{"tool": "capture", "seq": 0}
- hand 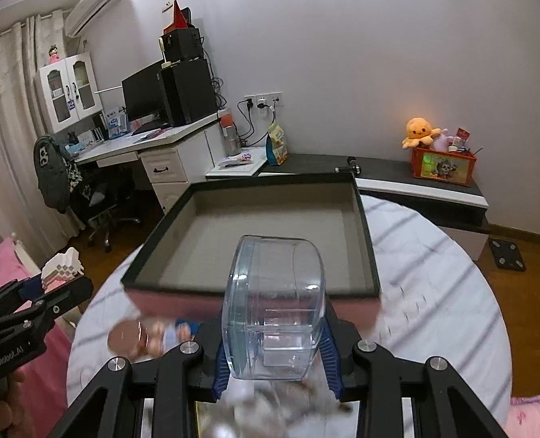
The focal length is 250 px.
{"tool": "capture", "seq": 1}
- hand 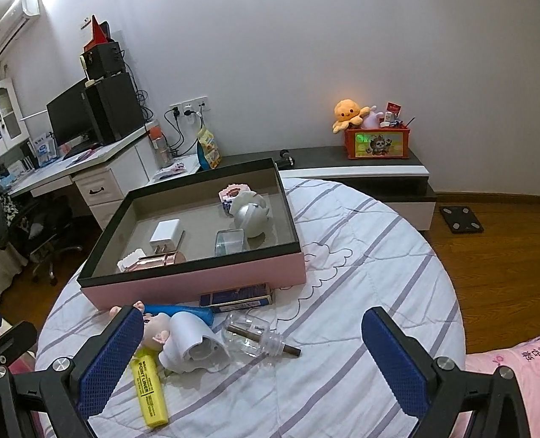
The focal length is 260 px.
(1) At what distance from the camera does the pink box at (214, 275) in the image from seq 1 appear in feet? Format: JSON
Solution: {"answer_ft": 0.9}
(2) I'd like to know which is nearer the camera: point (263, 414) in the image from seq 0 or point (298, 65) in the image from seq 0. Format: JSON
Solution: {"answer": "point (263, 414) in the image from seq 0"}
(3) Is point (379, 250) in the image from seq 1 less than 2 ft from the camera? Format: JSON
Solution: {"answer": true}
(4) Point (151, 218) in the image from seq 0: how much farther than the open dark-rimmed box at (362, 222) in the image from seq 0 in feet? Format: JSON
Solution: {"answer_ft": 5.5}
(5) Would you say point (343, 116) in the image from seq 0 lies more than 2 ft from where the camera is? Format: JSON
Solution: {"answer": true}
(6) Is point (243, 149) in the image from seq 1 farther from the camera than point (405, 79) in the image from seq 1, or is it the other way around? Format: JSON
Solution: {"answer": "point (243, 149) in the image from seq 1"}
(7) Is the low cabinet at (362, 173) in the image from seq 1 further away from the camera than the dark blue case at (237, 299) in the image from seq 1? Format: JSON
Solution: {"answer": true}
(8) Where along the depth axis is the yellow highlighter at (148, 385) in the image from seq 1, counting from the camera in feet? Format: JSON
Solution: {"answer_ft": 0.6}
